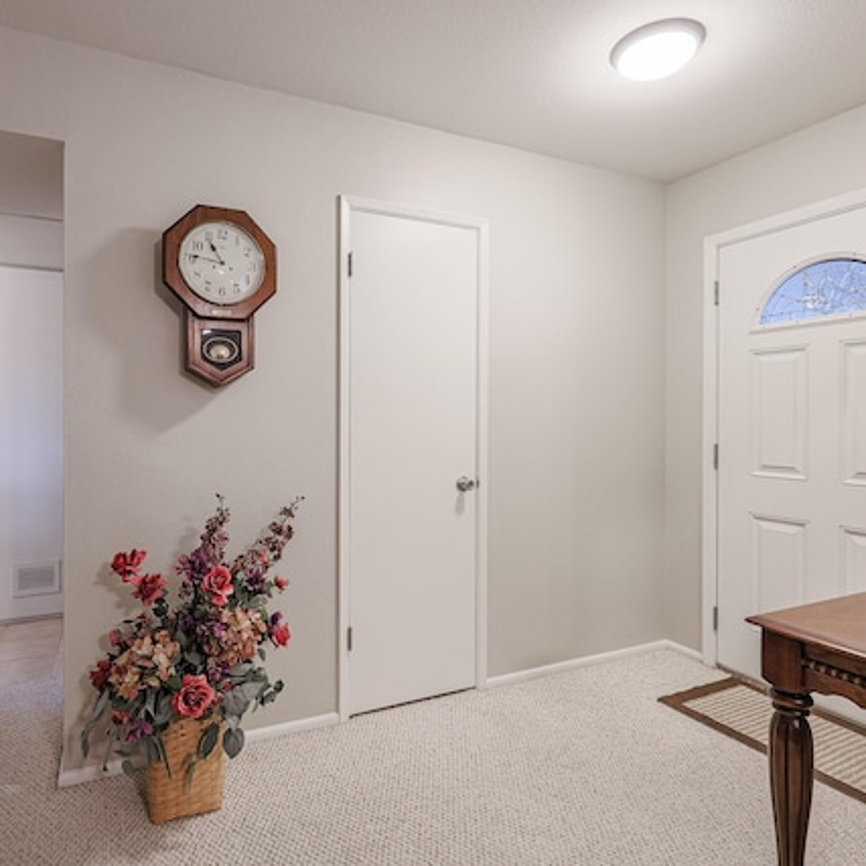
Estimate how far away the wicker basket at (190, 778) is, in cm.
187.8
